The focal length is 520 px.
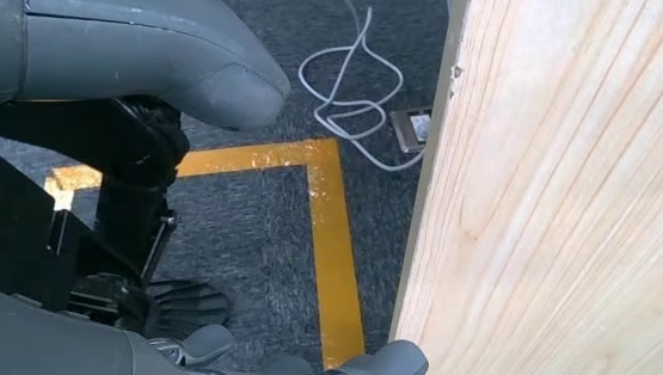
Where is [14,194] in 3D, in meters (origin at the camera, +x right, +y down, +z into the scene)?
(-0.197, 0.004, 0.304)

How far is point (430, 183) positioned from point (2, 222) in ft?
0.812

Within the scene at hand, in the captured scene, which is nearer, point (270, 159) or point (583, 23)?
point (583, 23)

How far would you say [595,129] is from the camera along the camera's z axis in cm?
24.7

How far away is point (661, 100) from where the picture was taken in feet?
0.778

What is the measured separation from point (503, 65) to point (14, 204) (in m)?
0.284

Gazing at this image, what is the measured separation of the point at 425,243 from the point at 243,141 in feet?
3.067

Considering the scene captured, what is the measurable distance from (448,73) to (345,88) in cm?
113.2

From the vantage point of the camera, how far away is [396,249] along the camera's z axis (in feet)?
3.378

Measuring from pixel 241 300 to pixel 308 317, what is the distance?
0.427 ft

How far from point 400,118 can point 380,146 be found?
0.343 ft

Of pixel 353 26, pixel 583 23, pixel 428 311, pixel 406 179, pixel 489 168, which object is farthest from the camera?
pixel 353 26

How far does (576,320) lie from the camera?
1.380 ft

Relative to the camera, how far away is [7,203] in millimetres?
297

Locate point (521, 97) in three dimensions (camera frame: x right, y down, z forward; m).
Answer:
(0.079, -0.037, 0.225)

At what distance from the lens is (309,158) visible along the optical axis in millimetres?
1170

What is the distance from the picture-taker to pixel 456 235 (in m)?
0.304

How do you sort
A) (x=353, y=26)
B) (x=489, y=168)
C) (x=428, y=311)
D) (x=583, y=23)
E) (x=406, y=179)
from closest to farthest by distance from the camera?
(x=583, y=23) < (x=489, y=168) < (x=428, y=311) < (x=406, y=179) < (x=353, y=26)

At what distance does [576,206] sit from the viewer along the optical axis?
29.4 cm

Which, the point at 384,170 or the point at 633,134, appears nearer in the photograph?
the point at 633,134

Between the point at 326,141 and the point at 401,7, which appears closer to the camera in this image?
the point at 326,141

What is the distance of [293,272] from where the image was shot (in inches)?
38.79

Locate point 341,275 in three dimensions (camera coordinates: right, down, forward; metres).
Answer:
(0.017, 0.170, 0.985)
